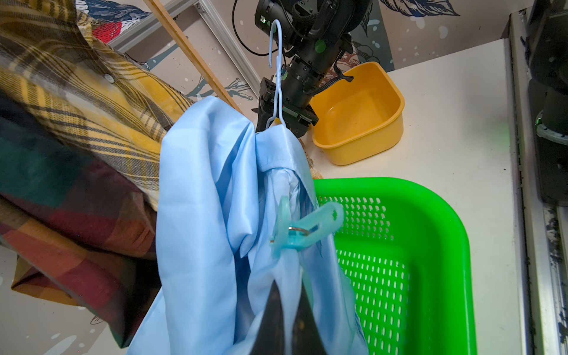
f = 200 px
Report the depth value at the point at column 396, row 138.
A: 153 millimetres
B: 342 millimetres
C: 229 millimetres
B
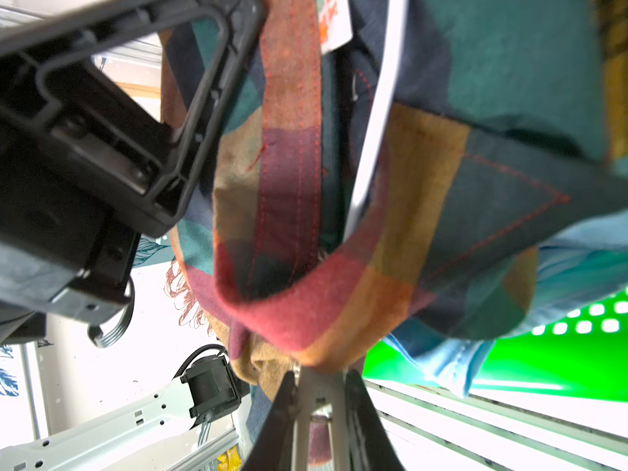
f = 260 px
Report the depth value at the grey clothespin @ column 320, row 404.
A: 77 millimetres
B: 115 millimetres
A
